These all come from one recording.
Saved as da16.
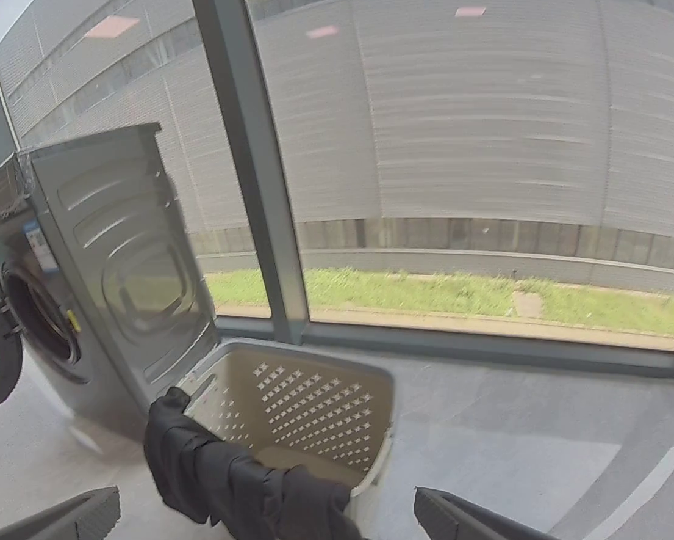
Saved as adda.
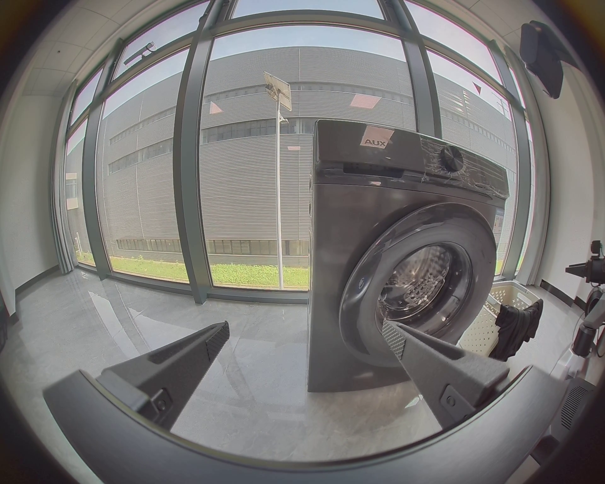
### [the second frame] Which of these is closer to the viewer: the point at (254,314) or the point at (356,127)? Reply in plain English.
The point at (356,127).

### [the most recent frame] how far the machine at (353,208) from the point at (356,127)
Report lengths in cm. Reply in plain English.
Roughly 15.3 centimetres.

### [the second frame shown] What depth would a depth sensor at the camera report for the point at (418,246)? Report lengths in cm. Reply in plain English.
Depth: 29.7 centimetres.

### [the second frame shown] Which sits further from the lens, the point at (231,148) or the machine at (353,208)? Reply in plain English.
the point at (231,148)

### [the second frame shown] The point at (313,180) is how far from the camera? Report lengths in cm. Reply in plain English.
It's about 28.9 centimetres away.

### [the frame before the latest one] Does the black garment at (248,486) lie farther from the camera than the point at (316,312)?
No

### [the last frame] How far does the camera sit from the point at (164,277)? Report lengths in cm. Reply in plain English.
Estimated at 111.7 centimetres.

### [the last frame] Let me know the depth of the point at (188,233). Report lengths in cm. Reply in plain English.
Roughly 86.8 centimetres from the viewpoint.

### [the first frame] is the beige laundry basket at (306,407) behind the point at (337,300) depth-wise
No

